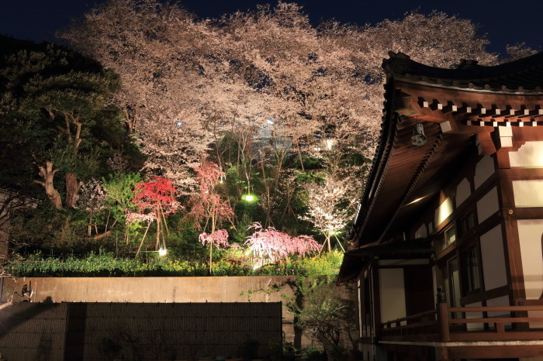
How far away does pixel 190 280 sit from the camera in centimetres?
1873

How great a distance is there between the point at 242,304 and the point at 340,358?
10.1ft

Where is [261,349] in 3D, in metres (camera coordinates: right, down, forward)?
(-0.27, 4.69, 13.52)

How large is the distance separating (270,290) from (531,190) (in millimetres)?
12968

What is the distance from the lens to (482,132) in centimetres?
597

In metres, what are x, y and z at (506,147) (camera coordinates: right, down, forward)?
(2.86, -0.40, 5.93)

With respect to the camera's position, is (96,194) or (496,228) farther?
(96,194)

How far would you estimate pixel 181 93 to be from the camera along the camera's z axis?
27.1 metres

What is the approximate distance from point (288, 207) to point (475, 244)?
1871 centimetres

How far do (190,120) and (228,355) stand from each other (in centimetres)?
1502

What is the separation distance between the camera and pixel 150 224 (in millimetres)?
24453

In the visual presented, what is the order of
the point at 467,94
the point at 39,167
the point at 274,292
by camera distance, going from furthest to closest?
the point at 39,167 → the point at 274,292 → the point at 467,94

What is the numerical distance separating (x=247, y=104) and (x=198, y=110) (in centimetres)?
280

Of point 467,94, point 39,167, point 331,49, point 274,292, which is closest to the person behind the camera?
point 467,94

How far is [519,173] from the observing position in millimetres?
5922

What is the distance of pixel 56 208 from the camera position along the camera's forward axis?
917 inches

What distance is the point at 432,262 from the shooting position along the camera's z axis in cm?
1042

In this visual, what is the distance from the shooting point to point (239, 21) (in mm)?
29047

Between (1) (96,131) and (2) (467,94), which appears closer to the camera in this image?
(2) (467,94)

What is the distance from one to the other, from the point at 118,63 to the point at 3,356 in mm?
17391

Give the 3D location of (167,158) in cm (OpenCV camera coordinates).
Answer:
(-542, -115, 2536)

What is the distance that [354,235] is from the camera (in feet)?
43.4
